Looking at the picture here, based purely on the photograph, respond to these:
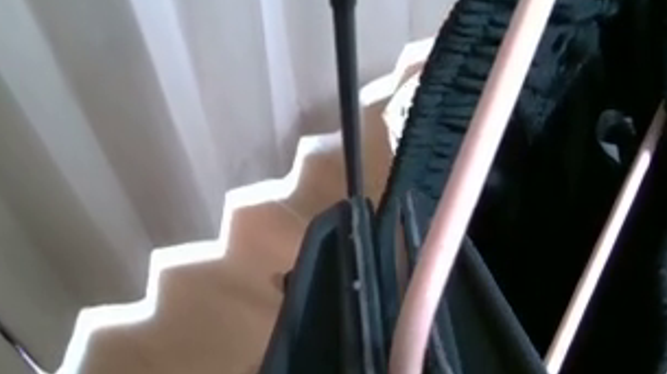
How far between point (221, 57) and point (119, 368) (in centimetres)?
61.2

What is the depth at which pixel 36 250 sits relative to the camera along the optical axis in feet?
3.882

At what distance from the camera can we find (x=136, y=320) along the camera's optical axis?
4.607 feet

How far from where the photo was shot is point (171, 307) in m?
1.419

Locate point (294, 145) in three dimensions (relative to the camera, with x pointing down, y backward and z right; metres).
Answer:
(-0.087, -1.567, -0.088)

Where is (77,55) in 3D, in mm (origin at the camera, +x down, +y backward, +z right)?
(-191, -1065, -376)

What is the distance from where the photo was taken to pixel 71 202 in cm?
114.7

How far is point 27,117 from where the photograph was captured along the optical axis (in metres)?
1.007

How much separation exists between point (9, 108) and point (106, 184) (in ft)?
0.892

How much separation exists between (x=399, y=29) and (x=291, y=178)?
411mm

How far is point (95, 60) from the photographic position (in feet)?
3.567

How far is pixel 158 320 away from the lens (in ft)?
4.597

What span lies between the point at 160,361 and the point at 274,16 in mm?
675

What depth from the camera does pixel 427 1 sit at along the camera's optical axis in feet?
5.483

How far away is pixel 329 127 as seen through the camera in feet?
5.400

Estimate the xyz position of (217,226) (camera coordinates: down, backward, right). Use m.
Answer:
(0.084, -1.486, -0.243)
